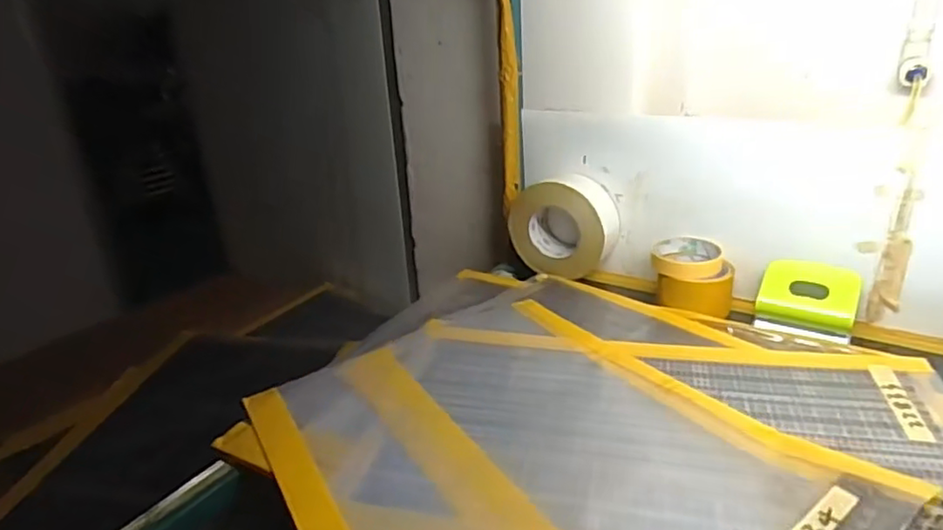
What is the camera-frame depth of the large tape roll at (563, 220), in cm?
86.6
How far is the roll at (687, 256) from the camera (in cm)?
78.0
